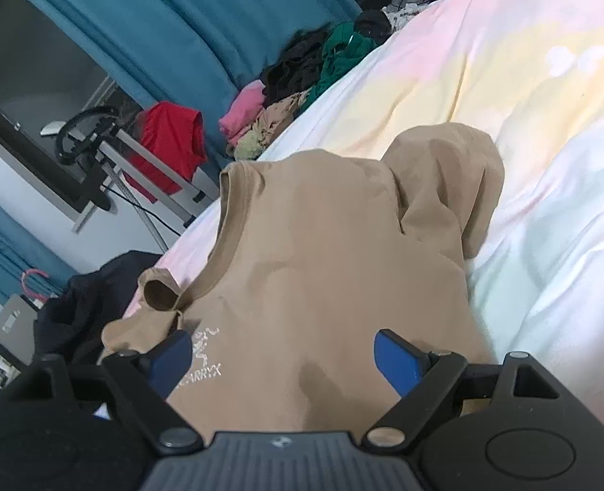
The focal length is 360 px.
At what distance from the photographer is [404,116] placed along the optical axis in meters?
0.34

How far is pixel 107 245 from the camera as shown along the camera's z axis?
1642mm

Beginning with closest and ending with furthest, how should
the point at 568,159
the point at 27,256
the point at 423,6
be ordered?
1. the point at 568,159
2. the point at 423,6
3. the point at 27,256

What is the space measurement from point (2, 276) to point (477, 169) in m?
2.18

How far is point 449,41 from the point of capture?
14.31 inches

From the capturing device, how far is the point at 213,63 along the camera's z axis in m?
1.27

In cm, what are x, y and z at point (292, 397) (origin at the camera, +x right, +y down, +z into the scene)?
(-0.5, 9.3, 20.5)

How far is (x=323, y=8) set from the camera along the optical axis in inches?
50.79

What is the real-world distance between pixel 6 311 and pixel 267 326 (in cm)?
144.8

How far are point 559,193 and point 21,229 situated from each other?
208.0 cm

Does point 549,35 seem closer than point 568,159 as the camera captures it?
No

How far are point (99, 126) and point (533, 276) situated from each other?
1186mm

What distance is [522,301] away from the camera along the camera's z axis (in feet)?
0.52

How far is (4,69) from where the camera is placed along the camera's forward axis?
1.19 m

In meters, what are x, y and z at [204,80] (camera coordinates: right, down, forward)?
(-0.388, -0.670, 1.286)

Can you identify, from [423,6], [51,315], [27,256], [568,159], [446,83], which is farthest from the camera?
[27,256]

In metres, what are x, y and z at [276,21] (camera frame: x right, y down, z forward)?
(-0.094, -0.940, 1.275)

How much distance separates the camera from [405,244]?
0.657 ft

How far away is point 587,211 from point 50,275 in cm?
207.6

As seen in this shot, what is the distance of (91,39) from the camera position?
1099 millimetres

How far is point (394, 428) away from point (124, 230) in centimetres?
181.4

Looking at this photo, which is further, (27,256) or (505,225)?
(27,256)

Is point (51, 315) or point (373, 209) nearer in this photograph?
point (373, 209)
